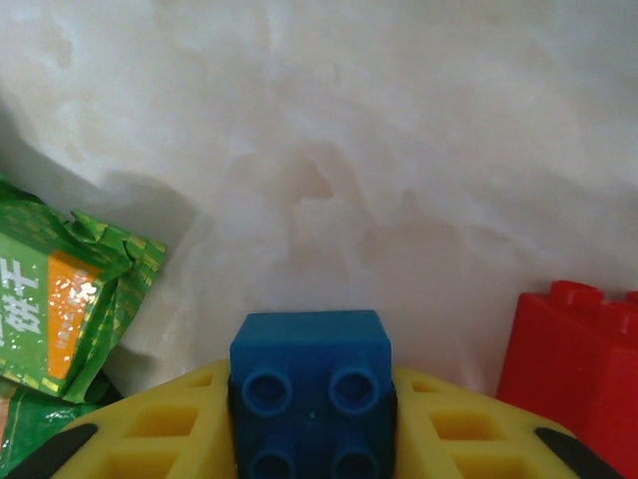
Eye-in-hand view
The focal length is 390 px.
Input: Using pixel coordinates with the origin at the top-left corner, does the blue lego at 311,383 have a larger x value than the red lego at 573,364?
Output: no
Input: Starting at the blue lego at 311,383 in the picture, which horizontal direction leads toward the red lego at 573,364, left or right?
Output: right
